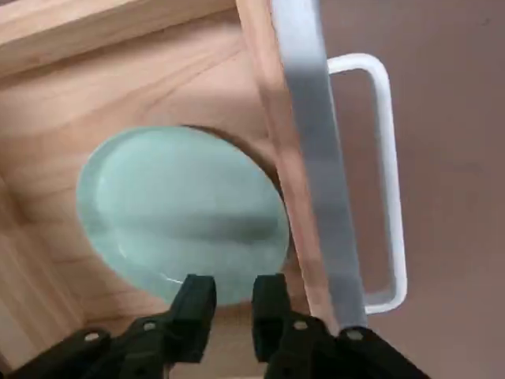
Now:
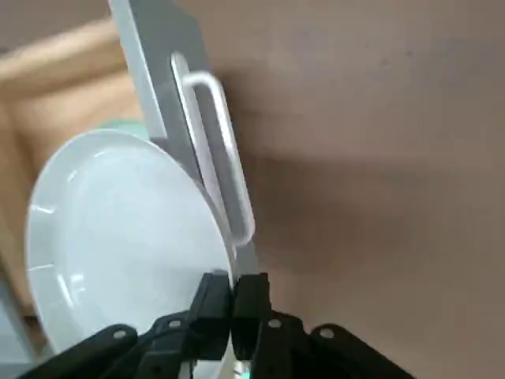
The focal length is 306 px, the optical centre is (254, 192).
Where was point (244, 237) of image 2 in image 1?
[392, 297]
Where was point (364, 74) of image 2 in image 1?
[456, 39]
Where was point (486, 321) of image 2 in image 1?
out of view
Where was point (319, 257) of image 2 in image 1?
[375, 259]
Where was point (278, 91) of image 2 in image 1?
hidden
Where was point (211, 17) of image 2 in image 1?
out of view
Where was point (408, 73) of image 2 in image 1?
out of view
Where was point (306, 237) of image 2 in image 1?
[361, 238]
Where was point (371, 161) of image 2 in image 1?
[449, 149]
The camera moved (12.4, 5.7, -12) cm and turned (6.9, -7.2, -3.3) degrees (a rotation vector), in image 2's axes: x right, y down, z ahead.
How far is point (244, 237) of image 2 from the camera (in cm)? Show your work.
Same point in image 1: (392, 297)
Lens distortion: small
Without the rotation = (392, 297) rotated by (-6.9, 7.2, 3.3) degrees = (442, 360)
Shift in x = 442 - 244 = 198 px
Pixels from centre = 442 - 254 = 188 px
Depth = (focal length × move right - pixels from centre × move ahead) / shift = (306 × 12.4 - 188 × (-12)) / 198 = (3794.4 - (-2256)) / 198 = 6050.4 / 198 = 30.6 cm
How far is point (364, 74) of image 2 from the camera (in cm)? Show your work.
Same point in image 1: (456, 39)
Lens distortion: small
Without the rotation = (456, 39) rotated by (-6.9, 7.2, 3.3) degrees = (512, 84)
Shift in x = 512 - 364 = 148 px
Pixels from centre = 512 - 254 = 258 px
Depth = (focal length × move right - pixels from centre × move ahead) / shift = (306 × 12.4 - 258 × (-12)) / 148 = (3794.4 - (-3096)) / 148 = 6890.4 / 148 = 46.6 cm
